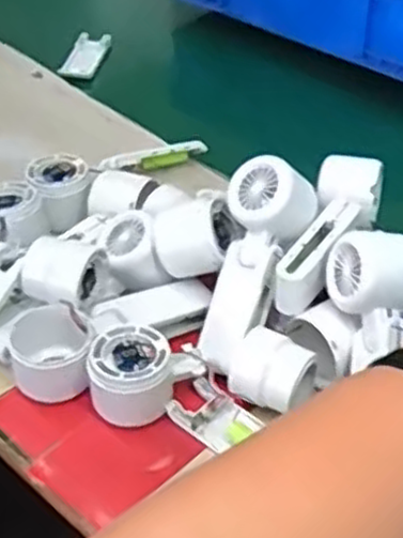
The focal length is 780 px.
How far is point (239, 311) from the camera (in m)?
0.58
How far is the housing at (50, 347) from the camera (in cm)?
58.2
